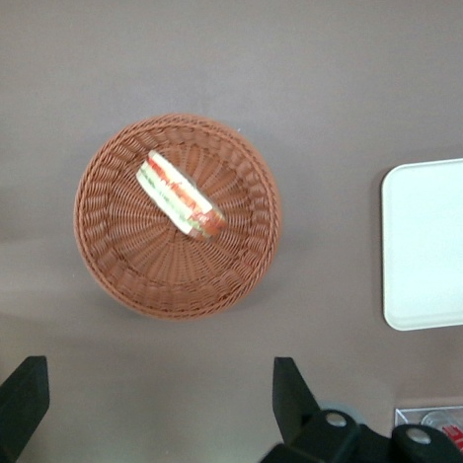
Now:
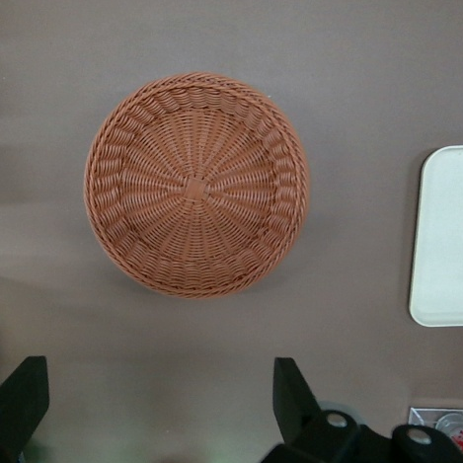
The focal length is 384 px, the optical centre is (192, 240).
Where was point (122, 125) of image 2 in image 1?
[107, 164]
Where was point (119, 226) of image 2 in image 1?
[109, 257]
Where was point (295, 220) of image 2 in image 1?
[271, 240]
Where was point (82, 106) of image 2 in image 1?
[68, 148]
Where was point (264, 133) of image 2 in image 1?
[236, 163]
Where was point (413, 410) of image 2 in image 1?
[397, 411]
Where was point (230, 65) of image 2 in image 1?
[201, 104]
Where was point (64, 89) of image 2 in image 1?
[51, 134]
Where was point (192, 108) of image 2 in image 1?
[170, 144]
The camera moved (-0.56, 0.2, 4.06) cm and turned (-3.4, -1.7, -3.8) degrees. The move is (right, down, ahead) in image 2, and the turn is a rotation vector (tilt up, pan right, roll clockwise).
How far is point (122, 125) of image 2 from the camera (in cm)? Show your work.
Match in image 1: (107, 164)
Lens distortion: small
Without the rotation = (107, 164) rotated by (3.4, 1.7, 3.8) degrees = (124, 135)
Parallax in y = 135 - 125 = 10 px
Pixels from centre = 135 - 240 = -105 px
Depth = (focal length * move down - pixels from centre * move ahead) / parallax = (384 * 0.2 - (-105) * 4.06) / 10 = (76.8 - (-426.3)) / 10 = 503.1 / 10 = 50.3 cm
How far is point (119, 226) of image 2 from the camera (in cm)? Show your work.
Match in image 1: (109, 257)
Lens distortion: small
Without the rotation = (109, 257) rotated by (3.4, 1.7, 3.8) degrees = (121, 229)
Parallax in y = 229 - 226 = 3 px, too small to triangulate
Depth ≈ 54.6 cm
